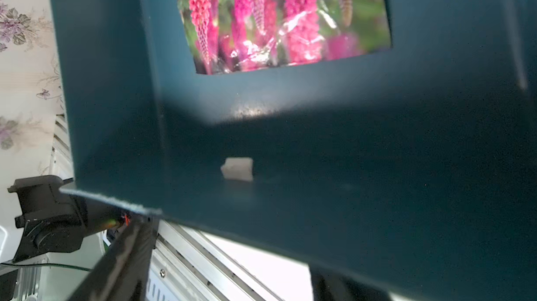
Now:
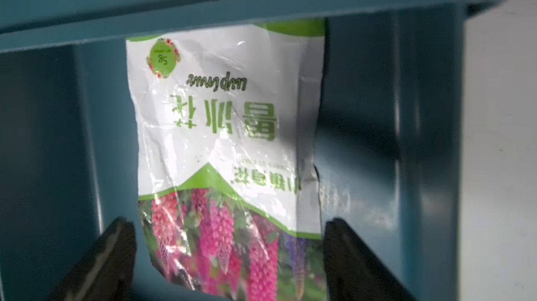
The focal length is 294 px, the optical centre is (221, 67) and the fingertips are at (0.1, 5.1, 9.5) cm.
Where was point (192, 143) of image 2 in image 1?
out of view
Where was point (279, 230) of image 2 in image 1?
out of view
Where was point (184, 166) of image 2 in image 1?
out of view
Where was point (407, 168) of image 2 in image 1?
out of view
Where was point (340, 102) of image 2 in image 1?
out of view
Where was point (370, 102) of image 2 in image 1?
out of view
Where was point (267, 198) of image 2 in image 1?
out of view
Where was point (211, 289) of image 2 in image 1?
[251, 64]
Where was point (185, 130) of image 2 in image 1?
out of view
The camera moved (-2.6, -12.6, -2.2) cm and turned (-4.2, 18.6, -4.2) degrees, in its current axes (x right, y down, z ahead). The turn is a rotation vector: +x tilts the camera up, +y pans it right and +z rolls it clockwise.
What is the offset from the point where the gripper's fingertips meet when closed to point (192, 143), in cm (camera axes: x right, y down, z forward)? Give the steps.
Match in image 1: out of view, so can't triangulate
Depth ≈ 15.3 cm
Right of the camera ≈ -1.5 cm
Down from the camera ≈ 3.7 cm
Offset = (right, down, depth) - fingertips = (-1.5, 3.7, 15.3) - (0.1, 5.1, 9.5) = (-1.6, -1.4, 5.8) cm
Between the fingers? no
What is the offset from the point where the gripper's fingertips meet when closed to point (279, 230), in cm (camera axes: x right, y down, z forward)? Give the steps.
Match in image 1: out of view, so can't triangulate
Depth ≈ 13.6 cm
Right of the camera ≈ 2.7 cm
Down from the camera ≈ 7.0 cm
Offset = (right, down, depth) - fingertips = (2.7, 7.0, 13.6) - (0.1, 5.1, 9.5) = (2.6, 1.9, 4.1) cm
Between the fingers? no
